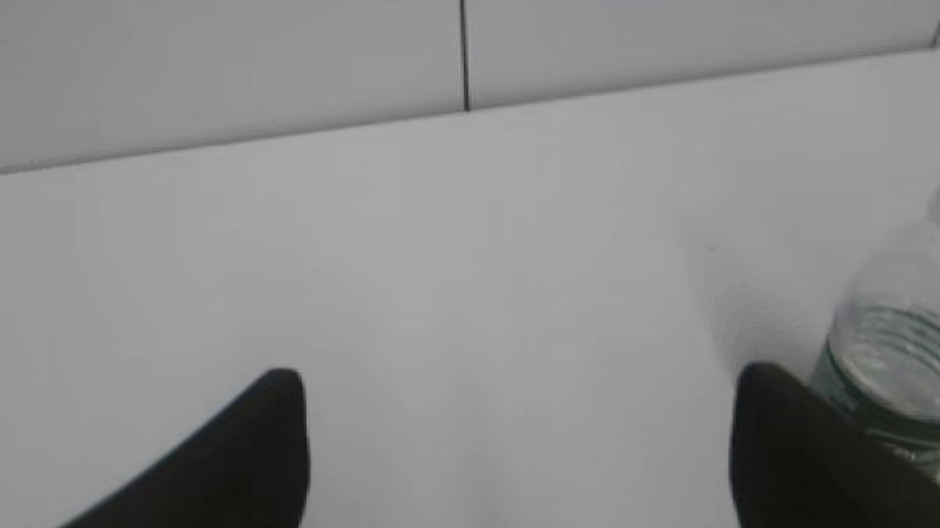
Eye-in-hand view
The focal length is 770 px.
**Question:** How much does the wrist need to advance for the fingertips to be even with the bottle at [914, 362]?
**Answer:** 14.8 centimeters

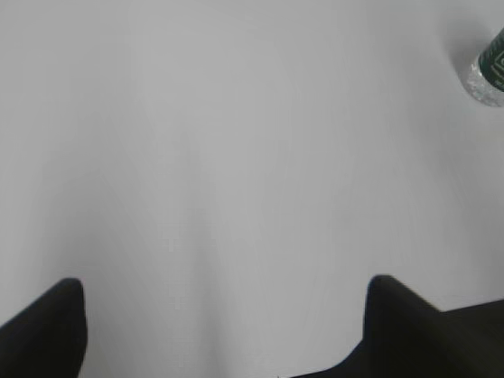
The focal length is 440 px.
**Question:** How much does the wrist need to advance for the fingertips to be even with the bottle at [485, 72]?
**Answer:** 35.9 centimeters

